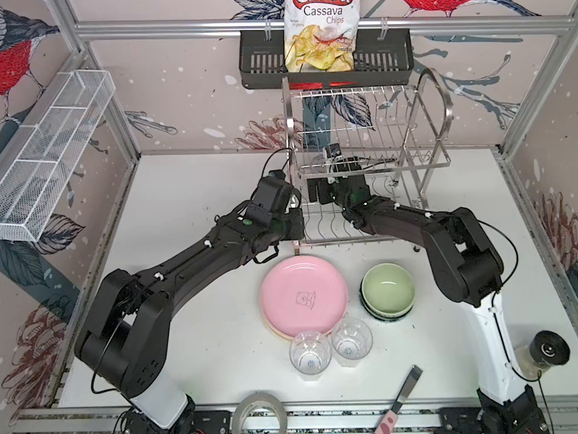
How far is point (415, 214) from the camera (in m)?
0.693
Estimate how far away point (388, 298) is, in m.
0.884
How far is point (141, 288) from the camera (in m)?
0.480
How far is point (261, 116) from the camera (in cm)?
118.6
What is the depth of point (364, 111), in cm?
119.1
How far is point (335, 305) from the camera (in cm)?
88.6
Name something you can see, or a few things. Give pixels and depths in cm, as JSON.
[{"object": "pink plate", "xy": [301, 293], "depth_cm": 90.8}, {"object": "green leaf patterned bowl", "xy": [385, 305], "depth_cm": 87.6}]
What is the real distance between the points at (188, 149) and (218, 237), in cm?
74.0
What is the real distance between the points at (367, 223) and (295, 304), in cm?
25.8
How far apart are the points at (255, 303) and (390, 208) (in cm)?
40.1
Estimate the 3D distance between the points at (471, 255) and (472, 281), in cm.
4.1
